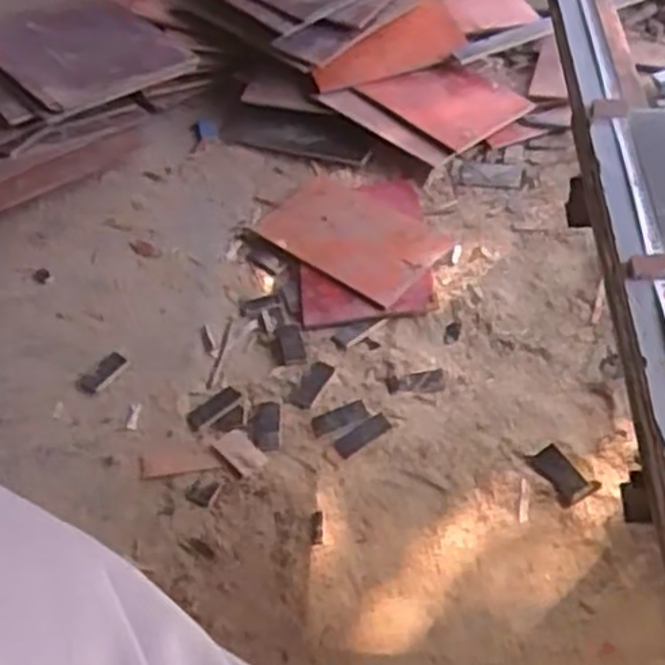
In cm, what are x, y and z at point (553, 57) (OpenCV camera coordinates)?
(62.4, -77.8, 244.2)

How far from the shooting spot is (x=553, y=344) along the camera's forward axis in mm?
1907

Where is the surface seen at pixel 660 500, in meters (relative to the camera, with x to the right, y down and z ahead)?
(0.307, 0.158, 0.811)

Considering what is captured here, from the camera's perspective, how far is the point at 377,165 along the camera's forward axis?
228.9 centimetres

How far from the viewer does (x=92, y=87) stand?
2.141 meters

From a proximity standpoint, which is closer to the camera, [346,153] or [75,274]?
[75,274]

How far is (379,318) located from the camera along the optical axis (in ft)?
6.492

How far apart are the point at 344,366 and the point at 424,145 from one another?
2.242ft

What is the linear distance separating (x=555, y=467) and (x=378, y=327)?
50.4 centimetres

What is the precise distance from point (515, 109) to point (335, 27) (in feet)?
1.751

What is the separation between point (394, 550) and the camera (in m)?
1.660

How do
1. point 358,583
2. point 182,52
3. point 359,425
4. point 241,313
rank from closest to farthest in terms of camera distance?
point 358,583
point 359,425
point 241,313
point 182,52

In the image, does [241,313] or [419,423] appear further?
[241,313]

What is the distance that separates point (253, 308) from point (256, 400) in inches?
9.86

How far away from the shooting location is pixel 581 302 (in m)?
1.965

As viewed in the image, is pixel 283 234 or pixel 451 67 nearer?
pixel 283 234

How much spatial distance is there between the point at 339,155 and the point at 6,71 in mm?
838

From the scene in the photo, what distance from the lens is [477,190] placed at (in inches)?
88.52

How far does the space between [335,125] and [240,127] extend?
0.256 metres

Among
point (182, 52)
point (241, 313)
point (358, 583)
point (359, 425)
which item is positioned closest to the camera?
point (358, 583)

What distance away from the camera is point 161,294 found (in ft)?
6.703

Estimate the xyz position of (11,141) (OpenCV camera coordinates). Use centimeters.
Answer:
(-75.4, -44.9, 207.2)

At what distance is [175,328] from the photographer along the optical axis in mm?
2006
